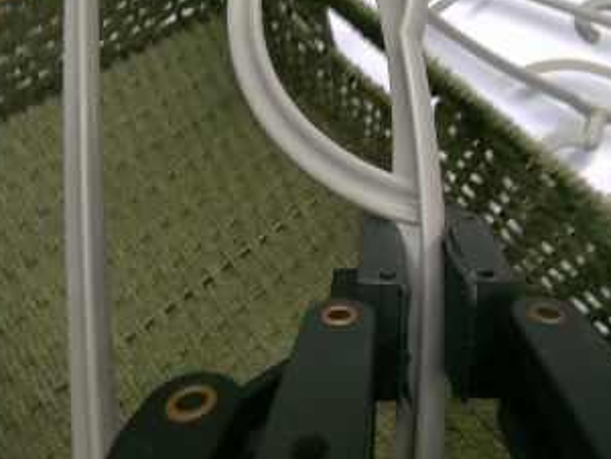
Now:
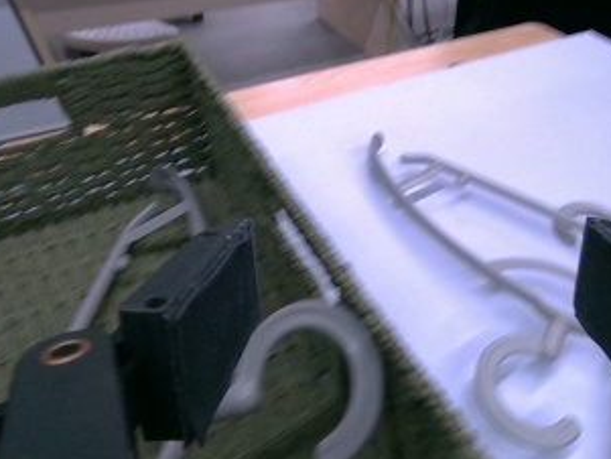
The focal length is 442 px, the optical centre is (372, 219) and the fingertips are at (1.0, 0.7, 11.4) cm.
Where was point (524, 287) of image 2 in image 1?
[560, 88]
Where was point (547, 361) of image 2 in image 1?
[588, 151]
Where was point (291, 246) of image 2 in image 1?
[344, 53]
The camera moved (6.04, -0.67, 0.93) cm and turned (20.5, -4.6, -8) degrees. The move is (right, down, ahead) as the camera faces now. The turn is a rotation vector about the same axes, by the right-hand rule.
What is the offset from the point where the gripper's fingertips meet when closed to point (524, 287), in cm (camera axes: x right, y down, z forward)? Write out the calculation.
In image 1: (560, 88)
Lens distortion: small
Corrected for the turn = (560, 88) rotated by (-20.5, 4.6, 8) degrees = (603, 278)
Parallax in x = 603 - 524 = 79 px
Pixels from centre = 603 - 372 = 231 px
Depth = (focal length * move right - pixels from centre * move ahead) / parallax = (442 * 6.04 - 231 * 0.93) / 79 = (2669.68 - 214.83) / 79 = 2454.85 / 79 = 31.1 cm
Right of the camera = (x - centre x) * depth / focal length = (524 - 372) * 31.1 / 442 = 10.7 cm
Down from the camera = (y - centre y) * depth / focal length = (287 - 219) * 31.1 / 442 = 4.8 cm
Offset = (right, down, depth) - fingertips = (10.7, 4.8, 31.1) - (1.0, 0.7, 11.4) = (9.7, 4.1, 19.7) cm
Is that point where the fingertips would close? no
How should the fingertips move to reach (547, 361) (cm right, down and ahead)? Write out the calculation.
In image 1: (588, 151)
Lens distortion: small
Corrected for the turn = (588, 151) rotated by (-20.5, 4.6, 8) degrees = (636, 347)
Parallax in x = 636 - 547 = 89 px
Pixels from centre = 636 - 372 = 264 px
Depth = (focal length * move right - pixels from centre * move ahead) / parallax = (442 * 6.04 - 264 * 0.93) / 89 = (2669.68 - 245.52) / 89 = 2424.16 / 89 = 27.2 cm
Right of the camera = (x - centre x) * depth / focal length = (547 - 372) * 27.2 / 442 = 10.8 cm
Down from the camera = (y - centre y) * depth / focal length = (361 - 219) * 27.2 / 442 = 8.7 cm
Offset = (right, down, depth) - fingertips = (10.8, 8.7, 27.2) - (1.0, 0.7, 11.4) = (9.8, 8.0, 15.8) cm
Is that point where the fingertips would close? no
